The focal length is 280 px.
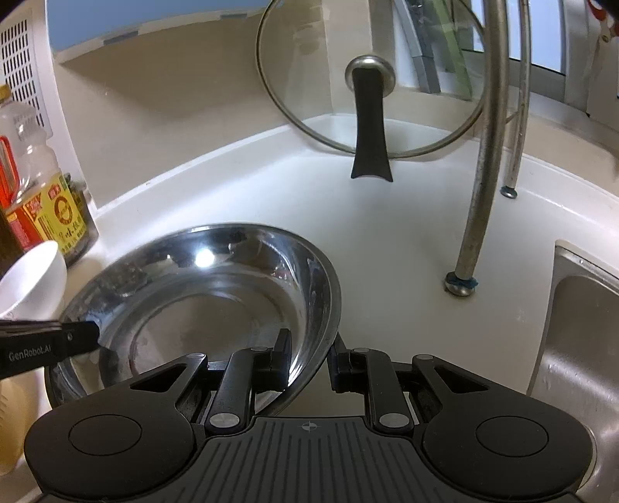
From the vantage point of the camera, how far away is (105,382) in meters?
0.143

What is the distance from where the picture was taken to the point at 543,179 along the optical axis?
0.308 meters

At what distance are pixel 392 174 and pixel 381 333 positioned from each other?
0.282 metres

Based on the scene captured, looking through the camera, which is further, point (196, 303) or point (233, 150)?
point (233, 150)

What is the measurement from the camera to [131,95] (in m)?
0.265

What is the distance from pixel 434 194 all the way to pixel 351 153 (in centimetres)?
17.5

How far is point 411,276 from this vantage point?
241 mm

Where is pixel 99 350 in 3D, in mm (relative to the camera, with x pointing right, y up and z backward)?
(-142, -56, -155)

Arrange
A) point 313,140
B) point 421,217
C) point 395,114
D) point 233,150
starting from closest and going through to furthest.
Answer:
1. point 421,217
2. point 233,150
3. point 395,114
4. point 313,140

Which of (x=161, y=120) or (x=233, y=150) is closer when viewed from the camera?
(x=161, y=120)

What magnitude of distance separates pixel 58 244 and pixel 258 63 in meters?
0.381

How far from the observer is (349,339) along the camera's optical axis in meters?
0.201

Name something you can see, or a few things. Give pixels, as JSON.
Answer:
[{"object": "glass pot lid", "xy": [371, 81]}, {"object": "steel sink", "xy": [580, 341]}]

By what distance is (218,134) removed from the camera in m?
0.385

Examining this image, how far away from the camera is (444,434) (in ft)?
0.160

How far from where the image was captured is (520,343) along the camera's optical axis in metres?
0.173

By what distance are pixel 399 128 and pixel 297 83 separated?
197mm

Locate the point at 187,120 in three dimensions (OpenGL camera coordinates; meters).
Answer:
(-0.165, 0.204, -0.340)
